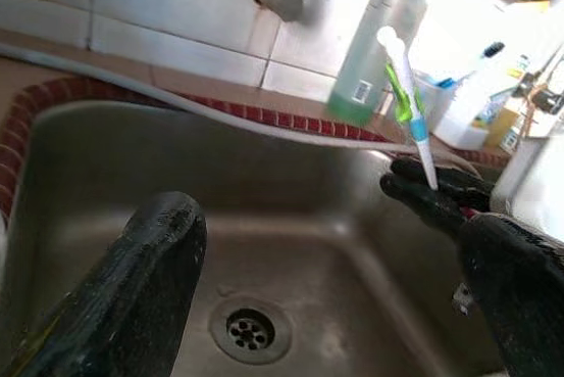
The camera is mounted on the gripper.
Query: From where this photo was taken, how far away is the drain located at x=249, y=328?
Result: 16.9 inches.
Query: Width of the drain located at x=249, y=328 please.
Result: 3.3 inches.
